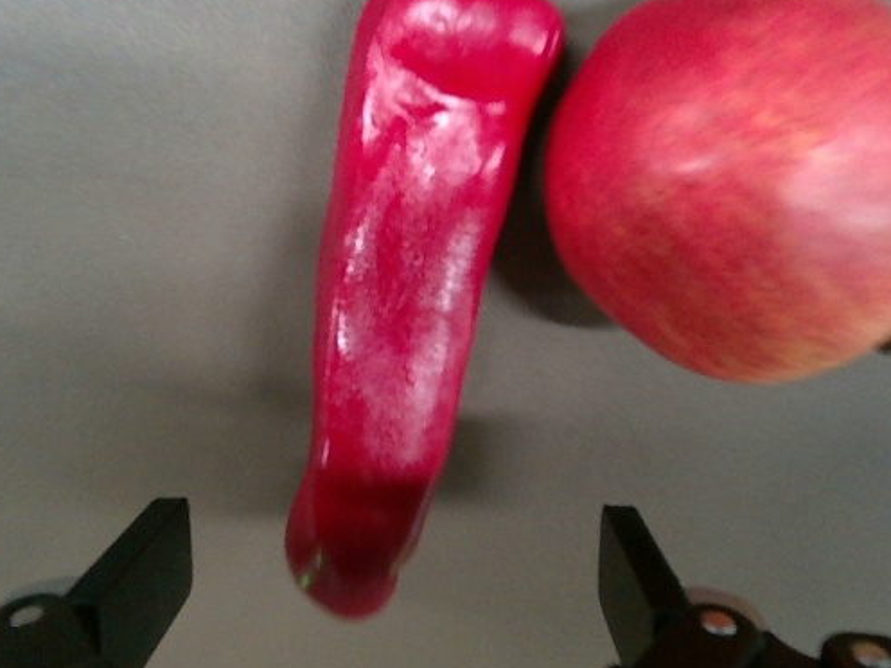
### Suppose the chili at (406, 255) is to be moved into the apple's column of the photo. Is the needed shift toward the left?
No

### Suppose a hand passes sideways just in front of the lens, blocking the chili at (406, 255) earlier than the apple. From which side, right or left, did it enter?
Left

